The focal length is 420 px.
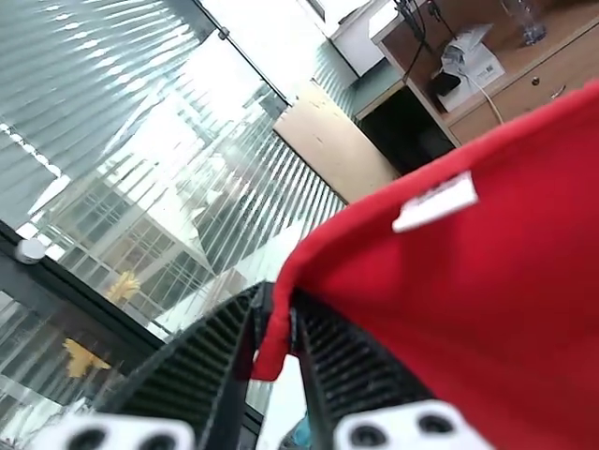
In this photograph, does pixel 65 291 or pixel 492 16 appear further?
pixel 492 16

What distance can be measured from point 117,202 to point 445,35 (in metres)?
2.183

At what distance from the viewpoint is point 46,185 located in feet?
3.300

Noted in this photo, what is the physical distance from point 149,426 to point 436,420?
0.163ft

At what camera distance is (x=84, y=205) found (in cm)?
106.4

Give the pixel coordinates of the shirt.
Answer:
[487, 281]

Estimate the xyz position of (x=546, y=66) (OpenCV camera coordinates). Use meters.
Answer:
(1.189, -0.764, 2.040)

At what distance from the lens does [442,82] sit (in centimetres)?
237.8

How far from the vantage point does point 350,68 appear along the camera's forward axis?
3.274m

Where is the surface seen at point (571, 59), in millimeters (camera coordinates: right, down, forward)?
(1288, -782, 2000)

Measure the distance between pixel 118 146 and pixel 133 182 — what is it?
122 millimetres

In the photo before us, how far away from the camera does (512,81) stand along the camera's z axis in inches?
82.84

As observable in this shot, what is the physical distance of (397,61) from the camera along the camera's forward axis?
2.312 metres

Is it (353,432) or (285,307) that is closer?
(353,432)

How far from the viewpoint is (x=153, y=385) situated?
3.34 inches

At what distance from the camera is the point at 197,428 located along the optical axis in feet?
0.247

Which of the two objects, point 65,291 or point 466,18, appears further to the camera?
point 466,18

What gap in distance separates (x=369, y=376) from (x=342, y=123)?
2.628m
